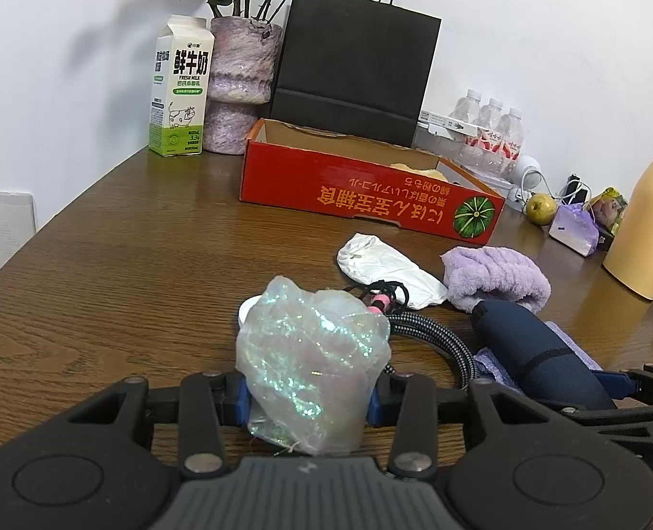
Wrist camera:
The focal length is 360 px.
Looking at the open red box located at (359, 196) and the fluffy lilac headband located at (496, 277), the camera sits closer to the fluffy lilac headband.
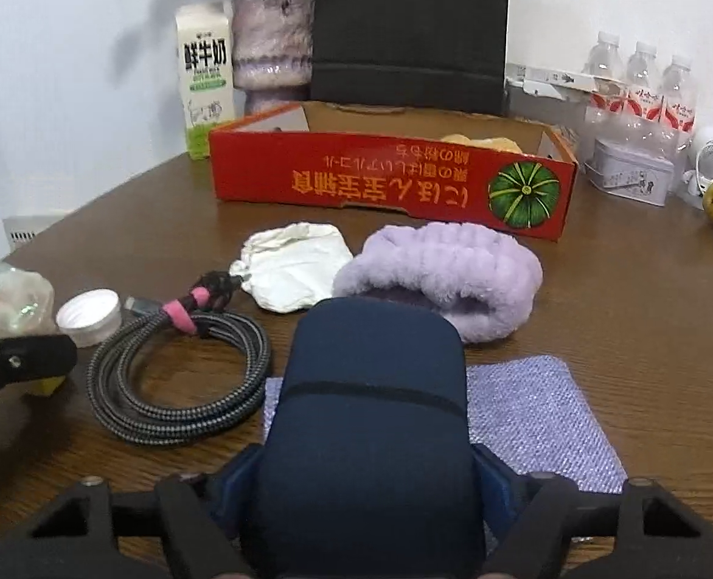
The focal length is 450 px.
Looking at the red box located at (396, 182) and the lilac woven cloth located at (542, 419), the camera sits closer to the lilac woven cloth.
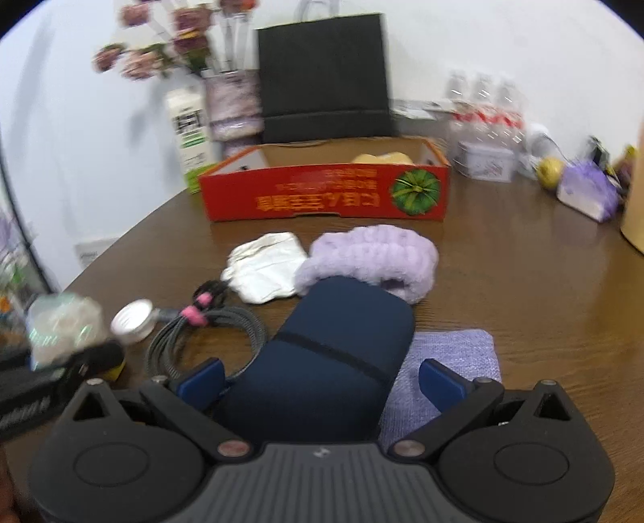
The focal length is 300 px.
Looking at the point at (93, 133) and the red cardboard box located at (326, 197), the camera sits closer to the red cardboard box located at (326, 197).
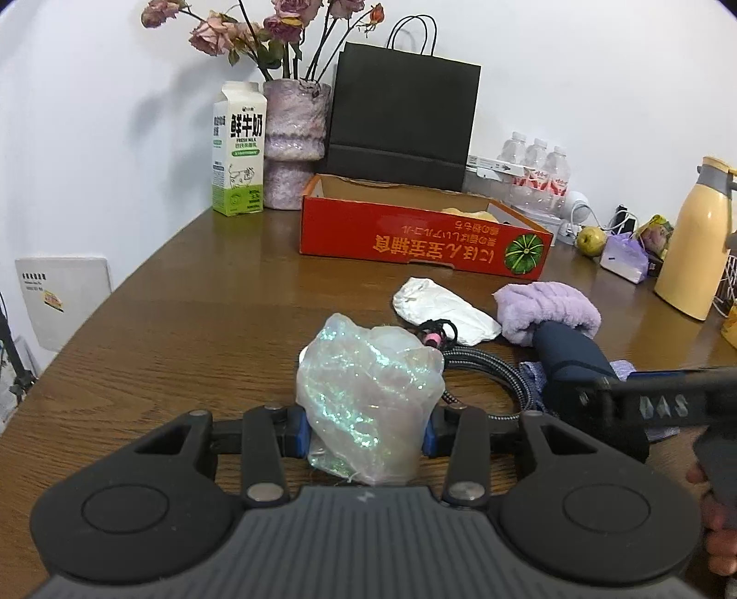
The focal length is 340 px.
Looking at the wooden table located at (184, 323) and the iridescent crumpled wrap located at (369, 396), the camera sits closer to the iridescent crumpled wrap.
